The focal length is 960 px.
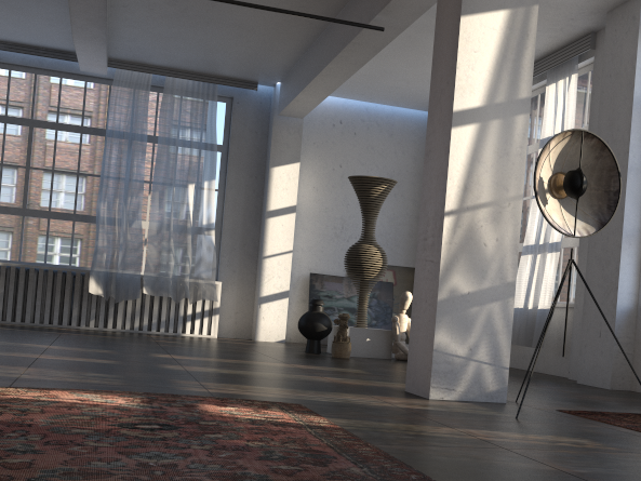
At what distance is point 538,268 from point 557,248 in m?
0.43

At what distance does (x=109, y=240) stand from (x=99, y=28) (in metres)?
4.14

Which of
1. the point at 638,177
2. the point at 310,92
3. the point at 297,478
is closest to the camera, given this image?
the point at 297,478

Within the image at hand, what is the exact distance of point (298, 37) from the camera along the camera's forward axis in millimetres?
12465

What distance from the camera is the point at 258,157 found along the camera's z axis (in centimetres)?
1546

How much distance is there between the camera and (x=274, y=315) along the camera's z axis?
14994mm

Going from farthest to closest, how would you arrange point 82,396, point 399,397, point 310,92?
point 310,92 > point 399,397 > point 82,396

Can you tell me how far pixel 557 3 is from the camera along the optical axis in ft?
32.9

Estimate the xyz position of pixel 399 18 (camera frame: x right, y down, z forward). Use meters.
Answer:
(0.78, -2.17, 9.56)

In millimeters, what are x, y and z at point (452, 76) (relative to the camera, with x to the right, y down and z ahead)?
(932, -1161, 6808)

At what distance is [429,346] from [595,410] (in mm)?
1279

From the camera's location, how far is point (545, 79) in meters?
12.3

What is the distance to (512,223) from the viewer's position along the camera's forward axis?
6.77m

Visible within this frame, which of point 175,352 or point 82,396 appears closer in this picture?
point 82,396

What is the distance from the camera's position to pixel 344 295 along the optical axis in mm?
15462

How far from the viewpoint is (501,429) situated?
4.97m

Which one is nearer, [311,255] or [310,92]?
[310,92]

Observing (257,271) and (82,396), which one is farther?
(257,271)

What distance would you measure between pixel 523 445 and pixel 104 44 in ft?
29.6

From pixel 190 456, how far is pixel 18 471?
2.09ft

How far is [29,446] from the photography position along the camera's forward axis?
3417 mm

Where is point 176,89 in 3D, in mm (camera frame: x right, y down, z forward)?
(-2127, -2257, 15043)

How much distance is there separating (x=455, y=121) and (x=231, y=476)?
4139 mm
